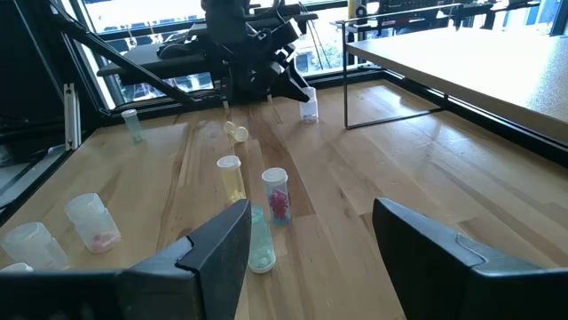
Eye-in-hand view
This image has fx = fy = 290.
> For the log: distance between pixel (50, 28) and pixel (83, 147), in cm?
roughly 24.3 centimeters
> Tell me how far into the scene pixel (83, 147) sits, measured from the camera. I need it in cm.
roughly 59.1 centimeters
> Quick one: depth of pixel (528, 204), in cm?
roughly 31.8 centimeters
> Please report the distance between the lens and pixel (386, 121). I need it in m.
roughly 0.540 meters
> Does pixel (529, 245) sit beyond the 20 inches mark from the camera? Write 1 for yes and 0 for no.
0
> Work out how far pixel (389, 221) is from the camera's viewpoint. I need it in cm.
roughly 9.3 centimeters
